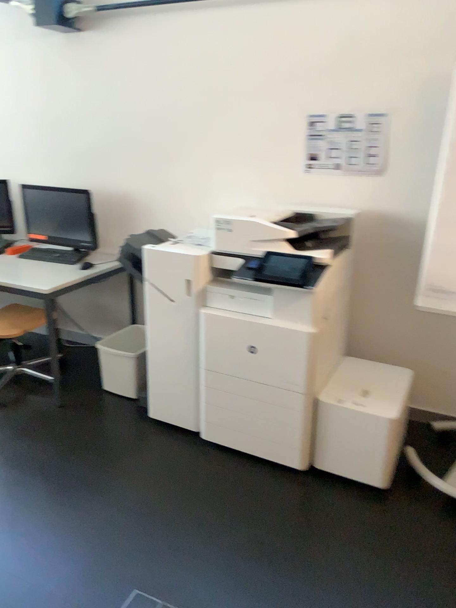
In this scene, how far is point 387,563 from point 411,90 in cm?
208

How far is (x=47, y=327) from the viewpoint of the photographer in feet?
10.4

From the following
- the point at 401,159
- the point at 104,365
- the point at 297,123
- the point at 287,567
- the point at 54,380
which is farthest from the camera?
the point at 104,365

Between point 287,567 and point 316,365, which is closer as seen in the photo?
point 287,567

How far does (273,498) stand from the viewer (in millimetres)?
2264

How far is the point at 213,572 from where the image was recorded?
6.17 ft

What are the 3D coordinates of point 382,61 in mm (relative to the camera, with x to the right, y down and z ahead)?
(747, -1133, 2422)

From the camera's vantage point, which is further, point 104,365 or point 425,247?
point 104,365

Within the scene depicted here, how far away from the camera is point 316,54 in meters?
2.55

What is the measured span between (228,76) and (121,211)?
1.14 meters

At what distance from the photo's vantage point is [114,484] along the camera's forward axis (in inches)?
91.7

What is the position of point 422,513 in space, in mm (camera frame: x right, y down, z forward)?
(852, 939, 2193)

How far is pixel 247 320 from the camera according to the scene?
228 cm

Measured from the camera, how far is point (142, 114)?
3113mm

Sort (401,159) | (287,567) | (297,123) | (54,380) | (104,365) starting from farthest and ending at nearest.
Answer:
1. (104,365)
2. (54,380)
3. (297,123)
4. (401,159)
5. (287,567)

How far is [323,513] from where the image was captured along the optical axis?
2.18 m

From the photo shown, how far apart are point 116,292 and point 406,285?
6.49 feet

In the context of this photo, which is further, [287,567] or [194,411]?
[194,411]

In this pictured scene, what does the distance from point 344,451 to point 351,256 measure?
0.89m

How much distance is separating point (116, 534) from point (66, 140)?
8.40 feet

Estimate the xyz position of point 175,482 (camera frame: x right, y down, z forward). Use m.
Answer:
(-0.24, 0.87, 2.36)

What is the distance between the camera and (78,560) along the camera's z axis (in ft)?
6.30

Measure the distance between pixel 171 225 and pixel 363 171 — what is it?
1.25m
